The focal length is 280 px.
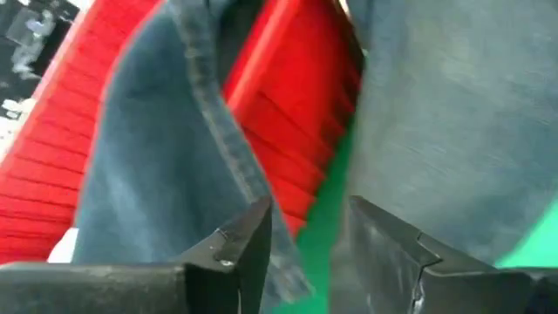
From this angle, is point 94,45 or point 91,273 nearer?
point 91,273

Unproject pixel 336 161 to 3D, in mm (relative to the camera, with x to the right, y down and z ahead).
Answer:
(67, 3, 346)

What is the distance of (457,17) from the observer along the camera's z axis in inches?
8.68

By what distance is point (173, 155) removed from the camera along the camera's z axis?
0.190 metres

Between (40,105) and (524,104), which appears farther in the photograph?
(40,105)

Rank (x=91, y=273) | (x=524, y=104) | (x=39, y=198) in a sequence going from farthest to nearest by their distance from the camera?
(x=39, y=198) → (x=524, y=104) → (x=91, y=273)

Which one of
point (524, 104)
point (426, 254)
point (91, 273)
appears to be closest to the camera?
point (91, 273)

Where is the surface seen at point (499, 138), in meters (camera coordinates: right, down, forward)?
(0.169, -0.017, 0.217)

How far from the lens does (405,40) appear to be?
234 mm

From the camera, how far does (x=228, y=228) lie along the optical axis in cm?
7.6

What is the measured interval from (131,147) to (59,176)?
0.404 m

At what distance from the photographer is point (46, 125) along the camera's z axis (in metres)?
0.449

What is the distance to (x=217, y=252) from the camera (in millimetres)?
63

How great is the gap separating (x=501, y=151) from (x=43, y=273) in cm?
27.3

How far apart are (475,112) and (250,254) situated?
8.97 inches

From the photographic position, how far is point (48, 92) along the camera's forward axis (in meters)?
0.442

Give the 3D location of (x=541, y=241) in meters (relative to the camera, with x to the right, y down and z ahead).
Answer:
(0.205, 0.064, 0.220)

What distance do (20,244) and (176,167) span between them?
463 millimetres

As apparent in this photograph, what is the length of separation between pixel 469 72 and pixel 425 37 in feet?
0.146

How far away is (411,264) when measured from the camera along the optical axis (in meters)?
0.062

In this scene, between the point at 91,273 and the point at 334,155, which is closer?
the point at 91,273

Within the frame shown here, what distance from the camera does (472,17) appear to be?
21.7 cm

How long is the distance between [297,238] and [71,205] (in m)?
0.418
